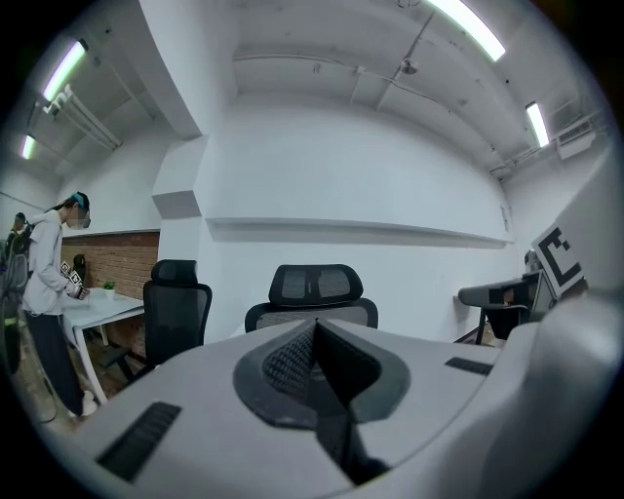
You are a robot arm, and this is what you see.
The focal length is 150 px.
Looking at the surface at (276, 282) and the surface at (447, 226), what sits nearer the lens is the surface at (276, 282).
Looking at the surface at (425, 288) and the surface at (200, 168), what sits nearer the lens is the surface at (200, 168).
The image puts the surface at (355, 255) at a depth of 1157 mm.
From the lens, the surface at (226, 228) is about 1039 mm away.
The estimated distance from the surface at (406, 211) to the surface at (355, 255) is 597 mm.
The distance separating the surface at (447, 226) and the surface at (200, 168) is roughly 2219 mm.
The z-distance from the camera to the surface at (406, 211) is 1129 mm.
